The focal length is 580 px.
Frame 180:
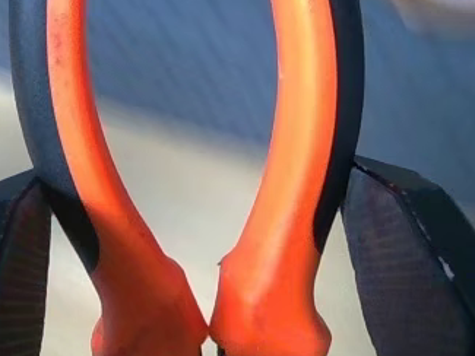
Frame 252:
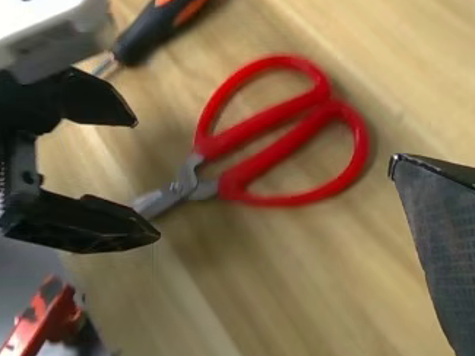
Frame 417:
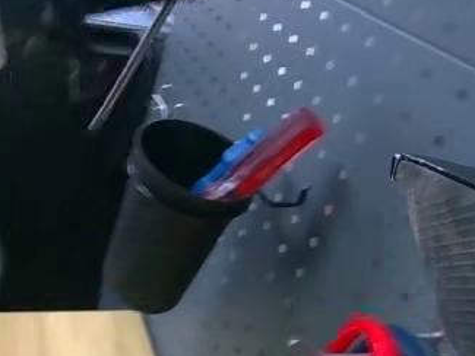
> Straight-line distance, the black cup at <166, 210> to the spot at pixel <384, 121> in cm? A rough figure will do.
Roughly 14 cm
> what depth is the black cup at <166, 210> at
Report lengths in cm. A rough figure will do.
Roughly 36 cm
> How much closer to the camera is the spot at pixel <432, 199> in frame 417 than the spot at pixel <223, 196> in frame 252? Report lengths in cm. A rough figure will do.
20 cm
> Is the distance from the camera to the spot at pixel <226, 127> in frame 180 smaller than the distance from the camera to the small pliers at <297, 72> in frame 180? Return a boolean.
False
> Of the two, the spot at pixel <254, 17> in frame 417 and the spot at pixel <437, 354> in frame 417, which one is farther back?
The spot at pixel <254, 17> in frame 417
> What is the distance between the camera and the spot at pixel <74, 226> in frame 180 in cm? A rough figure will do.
Roughly 9 cm
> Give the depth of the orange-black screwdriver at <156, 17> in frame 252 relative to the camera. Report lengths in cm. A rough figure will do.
Roughly 34 cm
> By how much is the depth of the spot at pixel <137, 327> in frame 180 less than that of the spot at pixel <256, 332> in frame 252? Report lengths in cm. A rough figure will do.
19 cm
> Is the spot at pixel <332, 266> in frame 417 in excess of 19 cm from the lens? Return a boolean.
True
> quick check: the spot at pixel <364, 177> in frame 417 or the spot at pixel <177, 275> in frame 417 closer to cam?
The spot at pixel <364, 177> in frame 417
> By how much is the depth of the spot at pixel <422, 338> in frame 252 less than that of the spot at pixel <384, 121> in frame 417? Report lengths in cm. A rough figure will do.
4 cm
